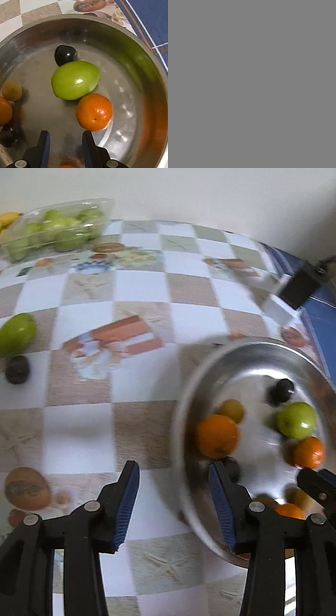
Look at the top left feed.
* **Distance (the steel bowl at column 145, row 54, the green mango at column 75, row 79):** 79 millimeters.
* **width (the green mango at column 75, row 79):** 37 millimeters.
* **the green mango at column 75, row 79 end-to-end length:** 52 millimeters.
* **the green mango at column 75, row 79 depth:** 145 millimeters.
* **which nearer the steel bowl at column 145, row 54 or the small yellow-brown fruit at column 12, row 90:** The steel bowl.
